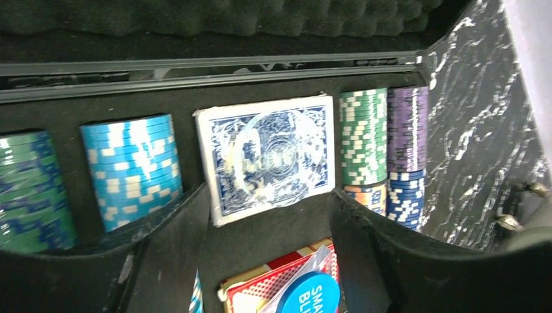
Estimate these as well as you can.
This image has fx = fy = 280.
L/R offset to the blue button at column 311, row 296 from the tips, in centimetres? Number only. Use signs: + is right.
+2.9

